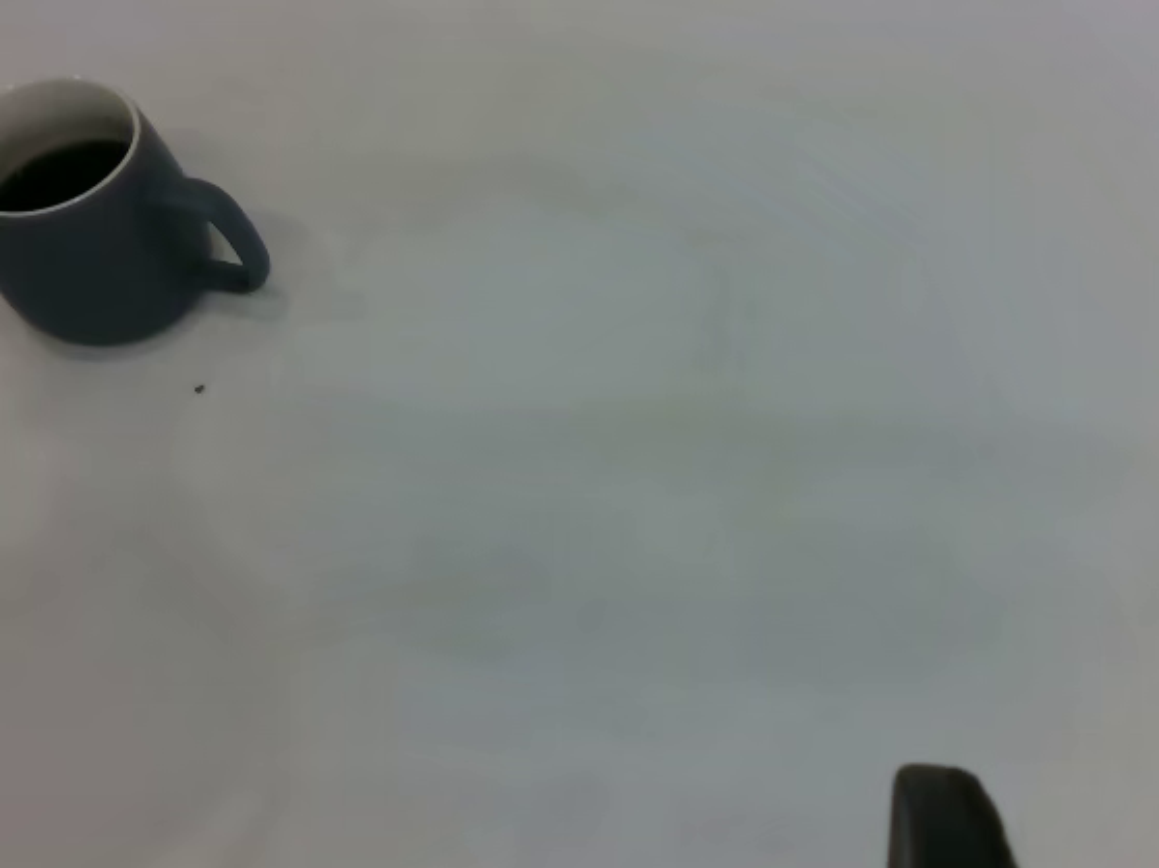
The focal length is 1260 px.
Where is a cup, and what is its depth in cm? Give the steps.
Position in the image: (96, 251)
Edge pixels: (135, 104), (135, 340)
Size in pixels = 340 - 104 = 236 px
Actual size ≈ 10.2 cm
Distance = focal length × actual size / size in pixels = 1260 × 10.2 / 236 = 54.5 cm
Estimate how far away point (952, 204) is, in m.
0.613
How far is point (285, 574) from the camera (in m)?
0.513
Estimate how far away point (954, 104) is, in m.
0.646
